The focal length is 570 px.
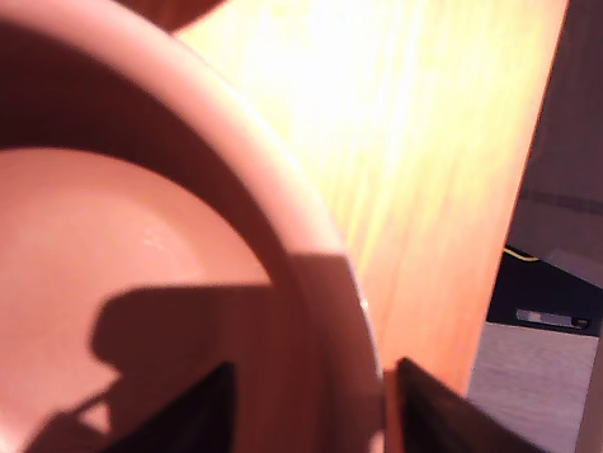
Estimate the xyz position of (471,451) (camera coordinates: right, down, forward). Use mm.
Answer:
(26, 34, 88)

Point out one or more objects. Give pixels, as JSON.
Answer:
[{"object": "metallic pot", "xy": [319, 310]}]

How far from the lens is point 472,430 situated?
3.72 inches

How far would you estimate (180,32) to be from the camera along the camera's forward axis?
219mm

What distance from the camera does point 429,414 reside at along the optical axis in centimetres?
10.4

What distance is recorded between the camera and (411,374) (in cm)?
12.0

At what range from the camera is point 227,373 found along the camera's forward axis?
0.123m

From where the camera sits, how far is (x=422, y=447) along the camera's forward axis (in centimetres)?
10.9

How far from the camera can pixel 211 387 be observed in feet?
0.375

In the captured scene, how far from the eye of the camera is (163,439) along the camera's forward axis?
93mm
